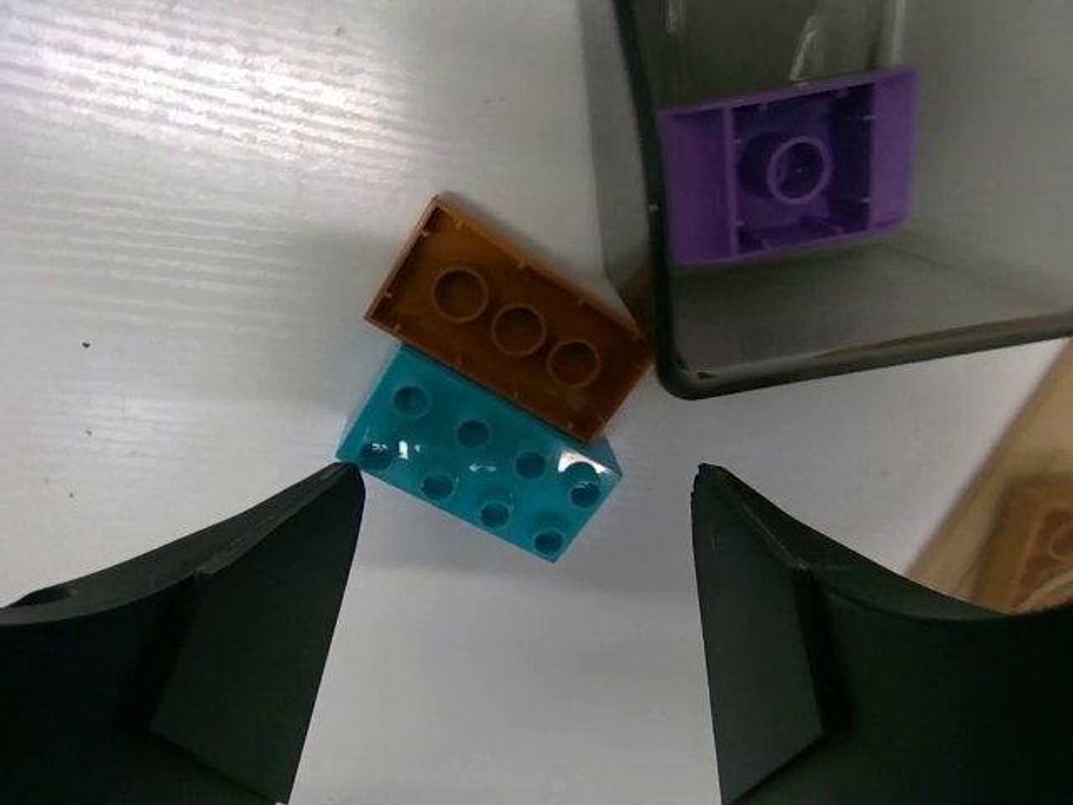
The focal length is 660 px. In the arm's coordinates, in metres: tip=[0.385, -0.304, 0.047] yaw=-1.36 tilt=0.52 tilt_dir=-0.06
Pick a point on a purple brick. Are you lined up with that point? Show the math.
Purple brick: at (802, 166)
Spot straight below the gripper: (505, 463)
Gap right in the image ≈ 0.062 m
Gap up in the image ≈ 0.068 m
Image right, in the arm's axes = (cos(yaw), sin(yaw)) = (cos(-1.36), sin(-1.36)) = (0.209, -0.978)
Image up, in the arm's axes = (-sin(yaw), cos(yaw)) = (0.978, 0.209)
Move = gap right * image right + gap up * image up = 0.062 * (0.209, -0.978) + 0.068 * (0.978, 0.209) = (0.079, -0.046) m
New position = tip + move = (0.385, -0.304) + (0.079, -0.046) = (0.464, -0.350) m
Length of the move = sqrt(0.079^2 + (-0.046)^2) = 0.091 m
Lined up (within 0.02 m)? 0.091 >= 0.02, so no
